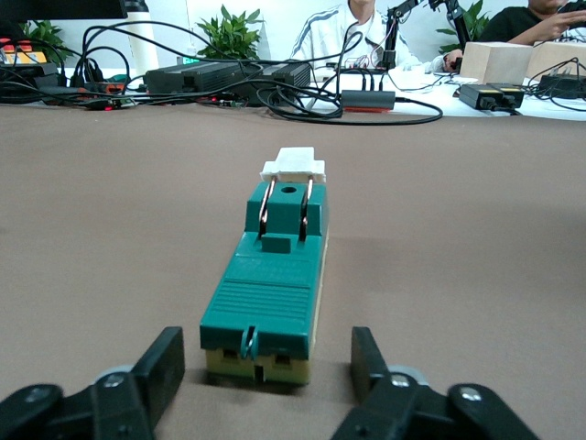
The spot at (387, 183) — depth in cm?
33.0

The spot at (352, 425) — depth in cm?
8.4

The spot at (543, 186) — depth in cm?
32.2

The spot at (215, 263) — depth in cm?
22.2

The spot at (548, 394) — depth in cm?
14.1

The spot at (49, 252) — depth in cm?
23.4

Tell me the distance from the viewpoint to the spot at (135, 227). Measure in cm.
26.3

